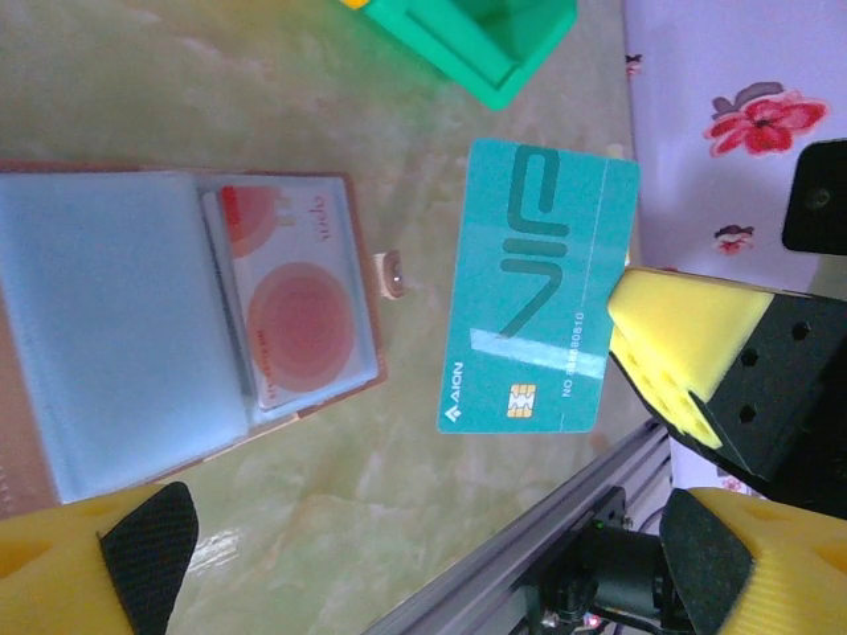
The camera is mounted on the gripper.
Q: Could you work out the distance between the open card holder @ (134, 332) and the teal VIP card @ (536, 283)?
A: 125 millimetres
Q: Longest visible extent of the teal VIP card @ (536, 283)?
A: 83 millimetres
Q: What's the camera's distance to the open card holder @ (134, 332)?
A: 163 millimetres
